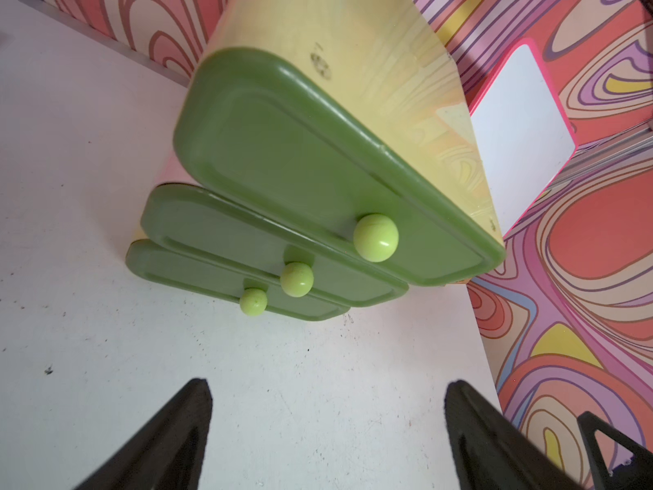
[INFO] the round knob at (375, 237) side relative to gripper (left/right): right
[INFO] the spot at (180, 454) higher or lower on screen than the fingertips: lower
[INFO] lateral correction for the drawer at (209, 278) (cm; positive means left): +10.3
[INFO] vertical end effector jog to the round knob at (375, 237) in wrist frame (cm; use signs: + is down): -2.5
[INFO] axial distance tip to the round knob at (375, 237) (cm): 6.5
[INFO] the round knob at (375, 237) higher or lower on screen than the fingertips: higher
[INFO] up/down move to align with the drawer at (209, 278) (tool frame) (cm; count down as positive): +3.9
